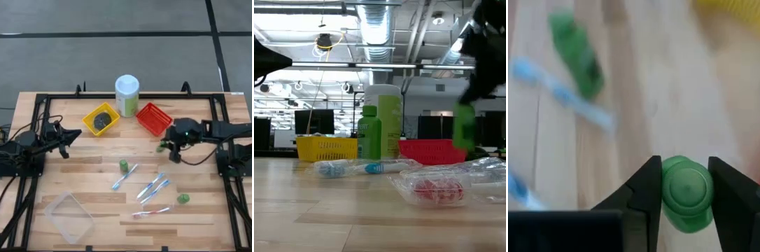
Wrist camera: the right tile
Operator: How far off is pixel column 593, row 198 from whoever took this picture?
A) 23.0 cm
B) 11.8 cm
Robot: A
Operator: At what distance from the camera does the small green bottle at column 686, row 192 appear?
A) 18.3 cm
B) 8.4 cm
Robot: B
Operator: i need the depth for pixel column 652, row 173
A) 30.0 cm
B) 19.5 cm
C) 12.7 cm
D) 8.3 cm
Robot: D
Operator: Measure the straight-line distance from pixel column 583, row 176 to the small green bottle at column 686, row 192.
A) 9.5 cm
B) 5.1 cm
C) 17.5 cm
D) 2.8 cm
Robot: C
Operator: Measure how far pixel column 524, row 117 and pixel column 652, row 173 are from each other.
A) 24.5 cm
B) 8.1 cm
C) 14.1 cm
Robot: A
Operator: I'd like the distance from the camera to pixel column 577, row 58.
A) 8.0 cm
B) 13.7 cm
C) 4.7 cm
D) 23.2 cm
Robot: D
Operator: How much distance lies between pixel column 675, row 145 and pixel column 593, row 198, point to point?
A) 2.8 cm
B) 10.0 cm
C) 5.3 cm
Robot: B
